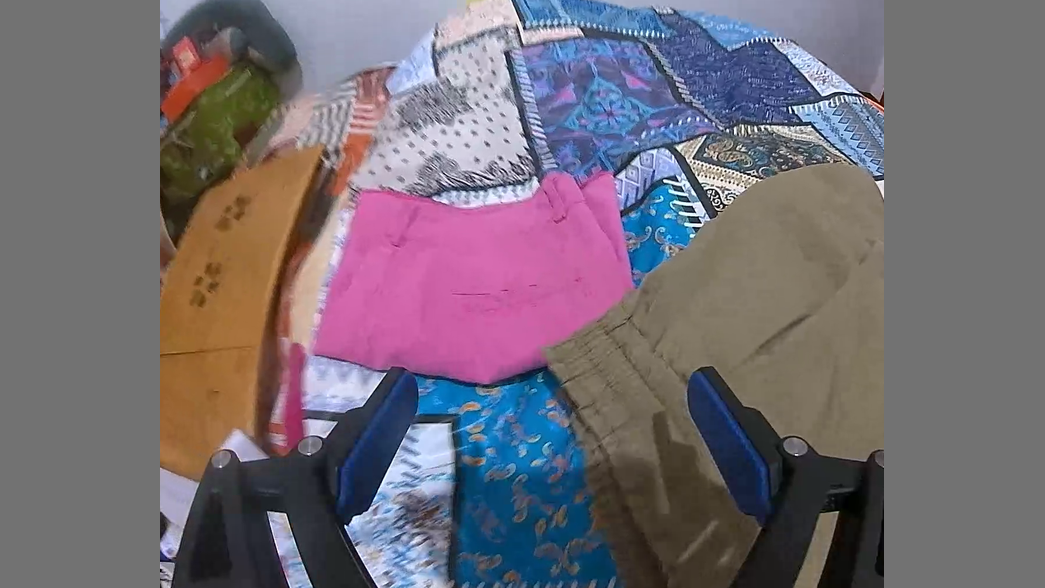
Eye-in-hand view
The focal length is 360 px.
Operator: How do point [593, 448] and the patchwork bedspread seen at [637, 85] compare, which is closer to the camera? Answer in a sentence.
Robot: Out of point [593, 448] and the patchwork bedspread seen at [637, 85], closest to the camera is point [593, 448].
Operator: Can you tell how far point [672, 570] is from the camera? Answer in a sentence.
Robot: In this image, the depth of point [672, 570] is roughly 10.8cm.
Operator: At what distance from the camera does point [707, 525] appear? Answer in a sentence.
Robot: From the lens, point [707, 525] is about 11.2cm away.
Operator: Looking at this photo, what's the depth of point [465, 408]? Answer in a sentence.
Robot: Point [465, 408] appears at a camera distance of 25.6cm.
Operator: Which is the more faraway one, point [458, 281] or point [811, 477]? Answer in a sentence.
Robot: In terms of distance to the camera, between point [458, 281] and point [811, 477] the larger belongs to point [458, 281].
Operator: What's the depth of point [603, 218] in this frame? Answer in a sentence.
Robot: The scene depth at point [603, 218] is 26.7cm.
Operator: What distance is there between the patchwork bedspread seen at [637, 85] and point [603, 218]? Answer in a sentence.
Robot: Point [603, 218] lies at a distance from the patchwork bedspread seen at [637, 85] of about 24.3cm.
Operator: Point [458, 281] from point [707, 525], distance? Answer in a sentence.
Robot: The direct distance between point [458, 281] and point [707, 525] works out to 24.0cm.
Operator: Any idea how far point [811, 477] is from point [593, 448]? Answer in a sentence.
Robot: From point [811, 477] to point [593, 448] it is 12.9cm.
